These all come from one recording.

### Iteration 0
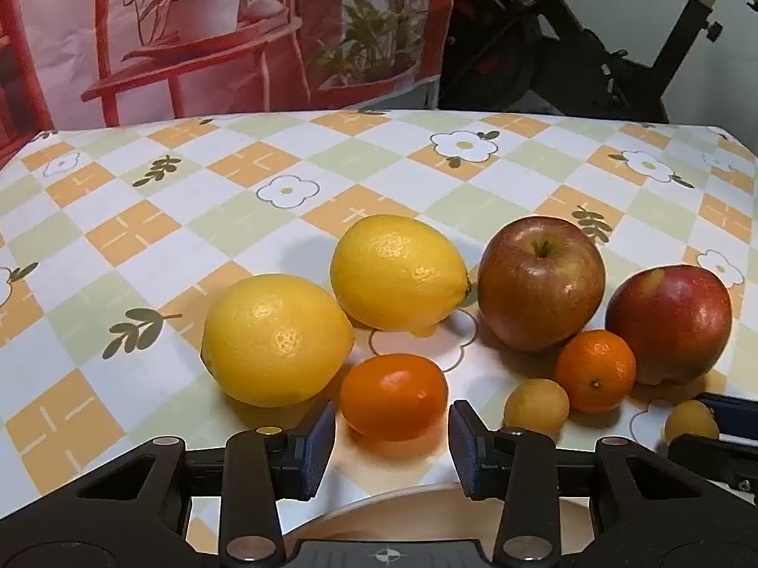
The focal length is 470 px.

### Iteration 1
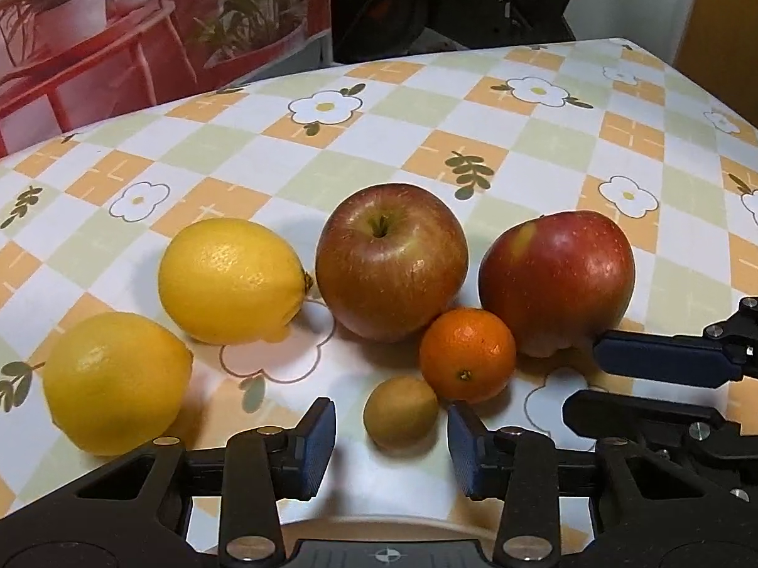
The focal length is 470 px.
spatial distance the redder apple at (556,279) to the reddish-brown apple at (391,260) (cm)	6.2
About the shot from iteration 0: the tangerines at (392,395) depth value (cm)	15.3
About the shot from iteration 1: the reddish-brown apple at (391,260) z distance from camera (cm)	17.0
